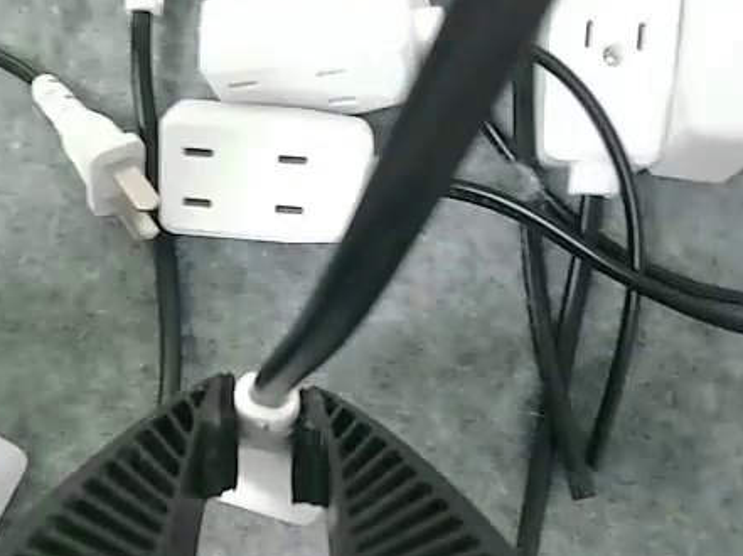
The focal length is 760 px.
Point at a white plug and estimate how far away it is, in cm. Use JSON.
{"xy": [246, 172], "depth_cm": 18.3}
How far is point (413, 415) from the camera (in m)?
0.190
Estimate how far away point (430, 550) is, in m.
0.092
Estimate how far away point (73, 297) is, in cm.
20.2
